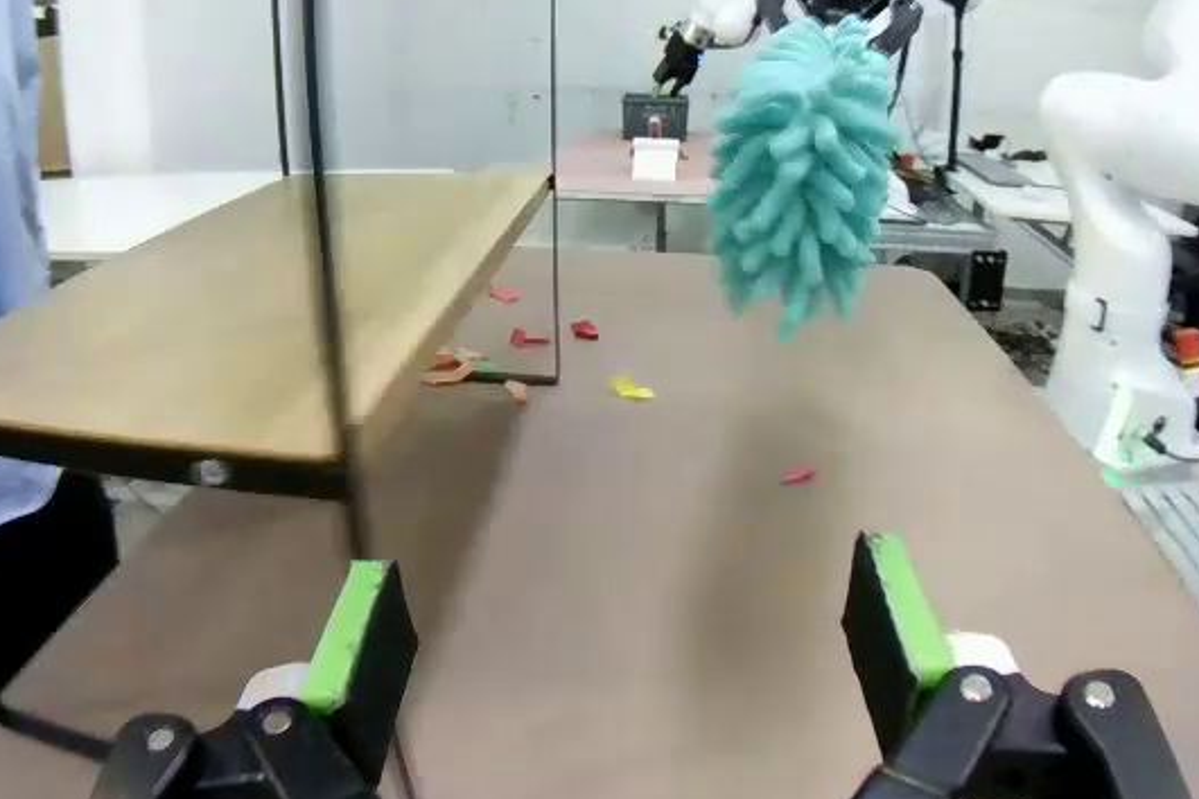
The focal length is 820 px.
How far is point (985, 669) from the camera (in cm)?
9.0
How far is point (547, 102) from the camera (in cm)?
331.8
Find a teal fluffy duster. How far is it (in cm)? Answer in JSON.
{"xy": [804, 136], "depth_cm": 25.7}
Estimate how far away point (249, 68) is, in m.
2.148
